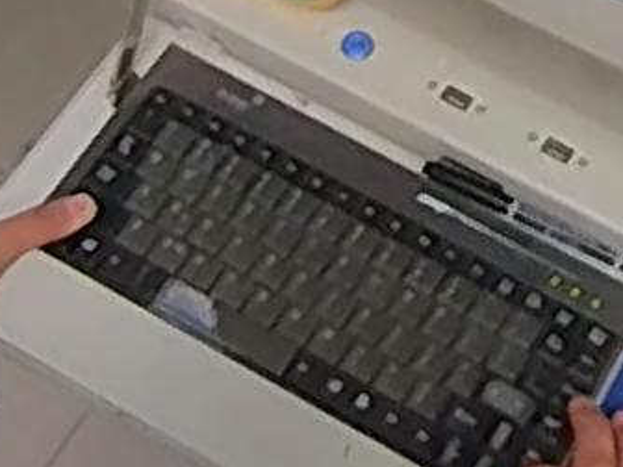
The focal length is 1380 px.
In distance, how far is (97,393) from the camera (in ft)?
2.236

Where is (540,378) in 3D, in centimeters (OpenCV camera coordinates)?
(11.6, 7.4, 69.3)

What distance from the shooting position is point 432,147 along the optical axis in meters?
0.734

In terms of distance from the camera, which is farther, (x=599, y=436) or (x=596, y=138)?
(x=596, y=138)

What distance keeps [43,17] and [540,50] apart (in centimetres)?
128.3

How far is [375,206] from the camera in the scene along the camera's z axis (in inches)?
28.72

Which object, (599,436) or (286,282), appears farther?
(286,282)

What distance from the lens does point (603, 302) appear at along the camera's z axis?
0.708 m

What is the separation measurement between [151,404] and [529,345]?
19.2 centimetres

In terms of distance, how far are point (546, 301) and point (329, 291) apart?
0.112m

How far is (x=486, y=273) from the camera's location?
2.345 ft

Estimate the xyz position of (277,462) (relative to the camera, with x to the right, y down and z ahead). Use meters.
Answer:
(-0.016, 0.112, 0.676)

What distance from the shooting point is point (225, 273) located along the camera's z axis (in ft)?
2.357

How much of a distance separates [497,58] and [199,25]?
16.8cm

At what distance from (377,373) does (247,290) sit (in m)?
0.080

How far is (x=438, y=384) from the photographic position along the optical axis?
0.692m

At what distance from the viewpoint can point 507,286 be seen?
2.332 feet

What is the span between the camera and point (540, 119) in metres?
0.721

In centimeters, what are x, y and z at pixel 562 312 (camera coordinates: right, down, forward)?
(13.0, 4.1, 70.6)

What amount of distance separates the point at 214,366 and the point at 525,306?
0.529 feet
